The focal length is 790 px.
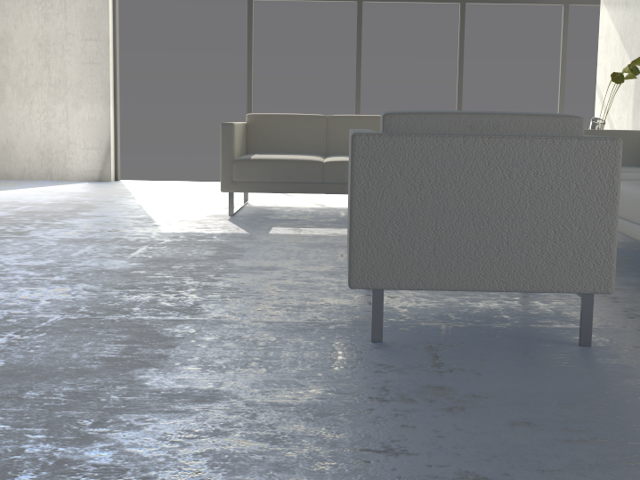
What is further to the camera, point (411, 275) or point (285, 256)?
point (285, 256)

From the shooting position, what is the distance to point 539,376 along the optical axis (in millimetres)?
1985

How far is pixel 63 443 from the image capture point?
5.09ft

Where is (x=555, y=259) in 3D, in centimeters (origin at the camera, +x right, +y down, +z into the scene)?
(66, 5, 219)

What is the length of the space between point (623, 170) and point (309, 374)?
288 cm

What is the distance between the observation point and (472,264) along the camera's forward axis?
7.23 ft

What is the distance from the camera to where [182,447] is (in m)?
1.54

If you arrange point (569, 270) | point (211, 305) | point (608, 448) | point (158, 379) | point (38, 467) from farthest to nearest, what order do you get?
point (211, 305) > point (569, 270) > point (158, 379) > point (608, 448) > point (38, 467)

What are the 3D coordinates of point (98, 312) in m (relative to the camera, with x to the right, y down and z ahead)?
(-0.71, 0.23, 2.56)

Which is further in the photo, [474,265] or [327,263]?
[327,263]

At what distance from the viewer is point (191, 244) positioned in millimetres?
3918

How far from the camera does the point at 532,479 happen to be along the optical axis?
4.66ft

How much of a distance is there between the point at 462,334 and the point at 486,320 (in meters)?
0.20

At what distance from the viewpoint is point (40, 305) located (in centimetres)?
264

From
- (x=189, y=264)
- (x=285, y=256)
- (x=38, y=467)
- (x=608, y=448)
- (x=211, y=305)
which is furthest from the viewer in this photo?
(x=285, y=256)

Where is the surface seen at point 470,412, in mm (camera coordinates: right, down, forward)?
(328, 376, 1737)

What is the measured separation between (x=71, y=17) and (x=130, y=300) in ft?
17.3

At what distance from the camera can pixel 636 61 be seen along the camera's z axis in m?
4.86

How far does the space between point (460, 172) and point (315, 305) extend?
0.78 m

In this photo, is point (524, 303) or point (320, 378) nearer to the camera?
point (320, 378)

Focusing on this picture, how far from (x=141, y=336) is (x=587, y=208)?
131 cm

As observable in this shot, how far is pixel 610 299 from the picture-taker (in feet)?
9.32

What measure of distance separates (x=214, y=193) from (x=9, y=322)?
161 inches
